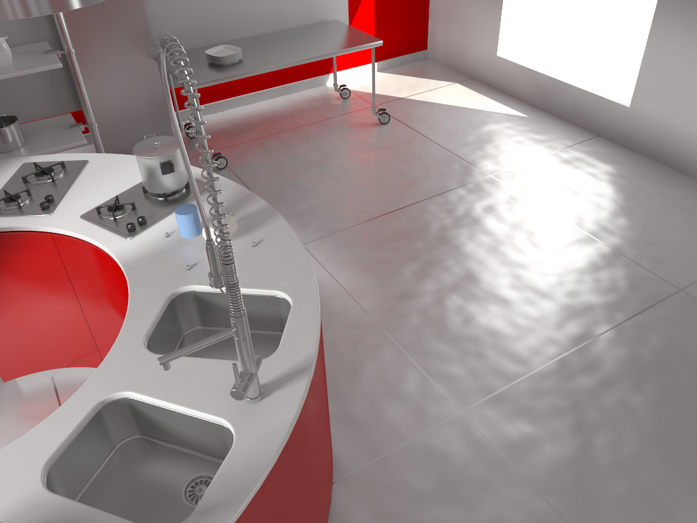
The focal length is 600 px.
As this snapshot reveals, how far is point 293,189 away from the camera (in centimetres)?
420

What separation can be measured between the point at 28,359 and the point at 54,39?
8.07 ft

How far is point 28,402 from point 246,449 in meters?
1.77

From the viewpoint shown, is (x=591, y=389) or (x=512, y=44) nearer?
(x=591, y=389)

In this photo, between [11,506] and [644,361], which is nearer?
[11,506]

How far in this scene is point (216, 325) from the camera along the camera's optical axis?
6.85 feet

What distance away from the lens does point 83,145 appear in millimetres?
4847

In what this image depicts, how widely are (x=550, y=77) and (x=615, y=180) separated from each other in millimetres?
1232

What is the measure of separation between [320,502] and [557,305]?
5.81 feet

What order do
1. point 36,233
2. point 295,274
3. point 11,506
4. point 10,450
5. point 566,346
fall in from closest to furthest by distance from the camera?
point 11,506 → point 10,450 → point 295,274 → point 36,233 → point 566,346

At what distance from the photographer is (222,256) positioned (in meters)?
1.33

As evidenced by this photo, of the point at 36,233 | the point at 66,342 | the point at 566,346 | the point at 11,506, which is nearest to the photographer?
the point at 11,506

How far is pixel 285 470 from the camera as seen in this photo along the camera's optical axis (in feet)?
5.09

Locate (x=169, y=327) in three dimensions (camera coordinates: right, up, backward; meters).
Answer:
(-0.58, -0.22, -1.98)

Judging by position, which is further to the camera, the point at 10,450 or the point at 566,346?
the point at 566,346

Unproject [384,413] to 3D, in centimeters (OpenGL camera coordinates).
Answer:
(16, -67, -264)

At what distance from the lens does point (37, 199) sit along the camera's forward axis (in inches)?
97.2

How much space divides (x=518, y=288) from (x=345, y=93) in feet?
9.33

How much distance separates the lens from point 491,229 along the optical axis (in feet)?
12.2

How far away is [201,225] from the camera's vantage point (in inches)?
89.9

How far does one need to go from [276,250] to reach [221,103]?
3.53m

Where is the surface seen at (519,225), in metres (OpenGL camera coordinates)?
(1.07, 0.23, -3.76)

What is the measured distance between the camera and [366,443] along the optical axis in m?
2.52
